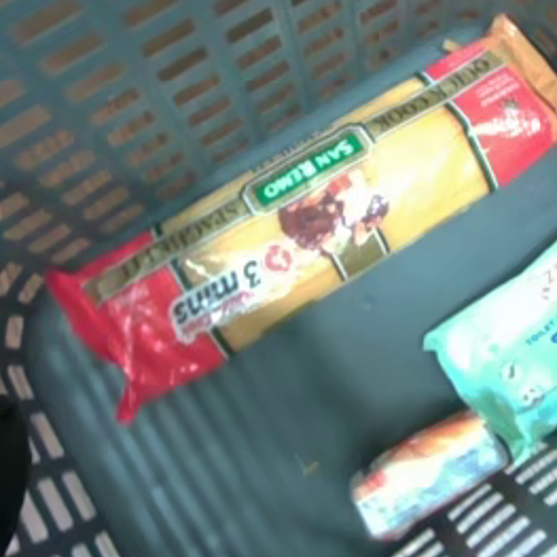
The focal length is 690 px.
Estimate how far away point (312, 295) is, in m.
0.391
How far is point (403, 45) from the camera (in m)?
0.433
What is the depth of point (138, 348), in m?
0.363
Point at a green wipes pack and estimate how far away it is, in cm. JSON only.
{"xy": [528, 342], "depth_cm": 37.6}
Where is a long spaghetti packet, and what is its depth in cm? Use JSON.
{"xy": [170, 306], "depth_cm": 36.8}
